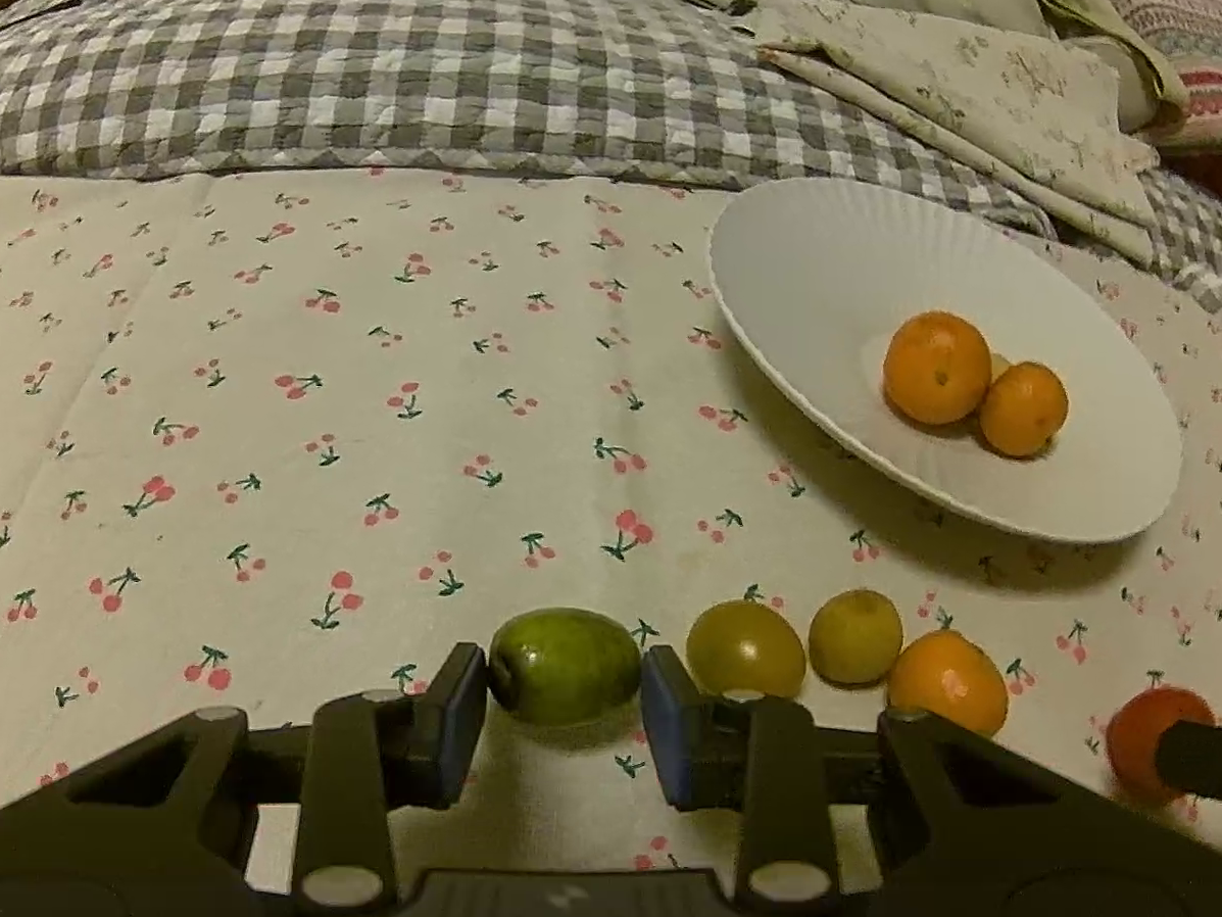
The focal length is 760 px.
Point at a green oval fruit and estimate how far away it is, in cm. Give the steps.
Position in the image: (566, 666)
Endpoints: (564, 608), (564, 727)
Size in pixels = 727 - 608 = 119 px
True size ~ 2.4 cm
Depth = focal length * true size / size in pixels = 760 * 2.4 / 119 = 15.3 cm
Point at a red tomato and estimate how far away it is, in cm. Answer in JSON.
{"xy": [1147, 742], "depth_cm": 17.1}
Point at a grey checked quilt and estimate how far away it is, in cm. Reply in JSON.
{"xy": [372, 63], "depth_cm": 35.1}
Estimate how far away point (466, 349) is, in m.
0.275
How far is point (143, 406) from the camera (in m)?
0.243
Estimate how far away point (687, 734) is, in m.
0.105
